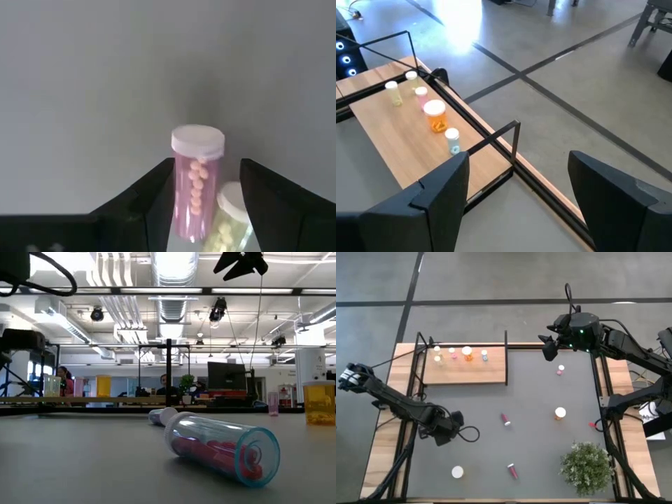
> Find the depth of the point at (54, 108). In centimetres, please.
That's 13.9 cm.
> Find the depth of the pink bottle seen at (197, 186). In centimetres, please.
That's 11.6 cm.
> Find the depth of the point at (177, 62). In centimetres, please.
That's 12.0 cm.
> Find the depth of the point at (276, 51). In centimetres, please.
That's 11.1 cm.
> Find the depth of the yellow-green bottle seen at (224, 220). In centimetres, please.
That's 12.4 cm.
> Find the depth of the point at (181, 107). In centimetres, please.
That's 12.8 cm.
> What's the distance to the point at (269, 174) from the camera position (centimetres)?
I'd estimate 8.1 cm.
